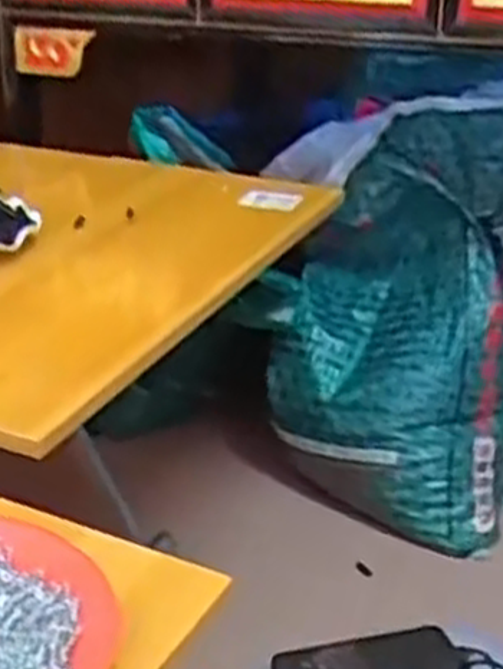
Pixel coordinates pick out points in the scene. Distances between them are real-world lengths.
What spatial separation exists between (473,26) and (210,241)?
37.2cm

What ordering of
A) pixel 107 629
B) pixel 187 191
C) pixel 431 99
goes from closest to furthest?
pixel 107 629 < pixel 187 191 < pixel 431 99

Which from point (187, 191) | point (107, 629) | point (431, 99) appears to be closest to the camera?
point (107, 629)

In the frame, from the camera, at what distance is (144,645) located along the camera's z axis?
0.50 metres

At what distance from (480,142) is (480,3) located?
0.30m

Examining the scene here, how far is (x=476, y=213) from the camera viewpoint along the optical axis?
4.814 ft

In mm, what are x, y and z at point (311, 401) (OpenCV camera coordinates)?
(80, 92, 1438)

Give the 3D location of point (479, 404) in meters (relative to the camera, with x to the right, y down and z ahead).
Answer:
(0.301, 0.094, 1.430)

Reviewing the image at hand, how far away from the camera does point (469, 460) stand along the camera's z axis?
1420 mm

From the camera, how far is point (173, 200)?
1247 mm

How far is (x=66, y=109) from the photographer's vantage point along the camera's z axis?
1426 mm

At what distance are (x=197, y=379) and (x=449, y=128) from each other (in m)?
0.51

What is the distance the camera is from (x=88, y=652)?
47.8cm

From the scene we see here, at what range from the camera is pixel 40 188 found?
1.33 metres

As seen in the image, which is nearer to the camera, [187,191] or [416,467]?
[187,191]

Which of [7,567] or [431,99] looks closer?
[7,567]

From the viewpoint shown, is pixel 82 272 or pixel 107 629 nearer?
pixel 107 629

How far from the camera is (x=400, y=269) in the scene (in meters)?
1.50

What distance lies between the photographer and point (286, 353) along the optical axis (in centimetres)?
145.6

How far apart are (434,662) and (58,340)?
89.1cm

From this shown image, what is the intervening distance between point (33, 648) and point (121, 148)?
1.06 m

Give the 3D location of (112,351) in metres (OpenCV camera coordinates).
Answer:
(-0.202, 0.024, 1.522)

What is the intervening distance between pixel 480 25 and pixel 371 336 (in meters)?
0.46
